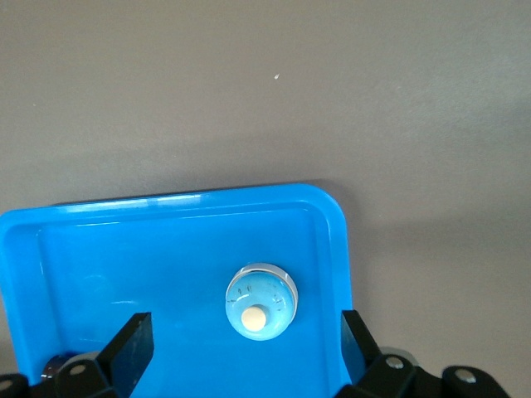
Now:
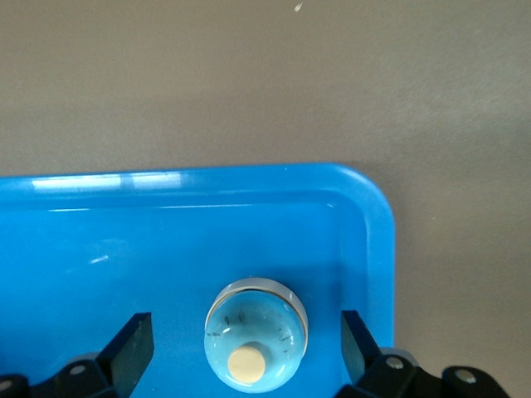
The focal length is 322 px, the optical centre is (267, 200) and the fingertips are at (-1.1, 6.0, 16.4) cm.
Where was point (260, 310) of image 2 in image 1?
[262, 284]
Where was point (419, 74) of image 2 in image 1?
[362, 117]
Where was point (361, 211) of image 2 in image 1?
[324, 215]
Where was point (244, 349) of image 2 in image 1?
[251, 309]
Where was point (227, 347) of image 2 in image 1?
[240, 309]
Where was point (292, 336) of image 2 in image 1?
[284, 300]
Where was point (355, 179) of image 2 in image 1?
[319, 194]
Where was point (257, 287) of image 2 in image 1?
[260, 269]
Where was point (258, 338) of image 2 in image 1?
[260, 302]
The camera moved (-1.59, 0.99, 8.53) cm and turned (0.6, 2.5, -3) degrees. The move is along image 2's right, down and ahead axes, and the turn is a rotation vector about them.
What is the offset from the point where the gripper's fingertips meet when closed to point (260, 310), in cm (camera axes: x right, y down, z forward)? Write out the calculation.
Match in image 1: (262, 284)
Lens distortion: small
Without the rotation = (262, 284) rotated by (-0.6, -2.5, 3) degrees = (243, 287)
Shift in y = 287 − 310 = -23 px
Pixels from centre = 287 − 200 = 87 px
Depth = (focal length × move down − pixels from centre × move ahead) / shift = (322 × 0.99 − 87 × 8.53) / (-23) = (318.78 − 742.11) / (-23) = -423.33 / (-23) = 18.4 cm
Right of the camera = (x − centre x) × depth / focal length = (260 − 267) × 18.4 / 322 = -0.4 cm
Down from the camera = (y − centre y) × depth / focal length = (310 − 200) × 18.4 / 322 = 6.3 cm
Offset = (right, down, depth) − fingertips = (-0.4, 6.3, 18.4) − (-1.1, 6.0, 16.4) = (0.7, 0.3, 2.0) cm
Would the fingertips close on that exact spot? no
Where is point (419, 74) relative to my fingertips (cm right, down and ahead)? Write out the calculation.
Match in image 1: (362, 117)
Lens distortion: small
Without the rotation = (362, 117) rotated by (-0.6, -2.5, 3) degrees = (351, 126)
Shift in x = 351 − 419 = -68 px
Pixels from centre = 351 − 267 = 84 px
Depth = (focal length × move right − pixels from centre × move ahead) / shift = (322 × (-1.59) − 84 × 8.53) / (-68) = (-511.98 − 716.52) / (-68) = -1228.5 / (-68) = 18.1 cm
Right of the camera = (x − centre x) × depth / focal length = (419 − 267) × 18.1 / 322 = 8.5 cm
Down from the camera = (y − centre y) × depth / focal length = (74 − 200) × 18.1 / 322 = -7.1 cm
Offset = (right, down, depth) − fingertips = (8.5, -7.1, 18.1) − (-1.1, 6.0, 16.4) = (9.6, -13.1, 1.7) cm
Would the fingertips close on that exact spot? no
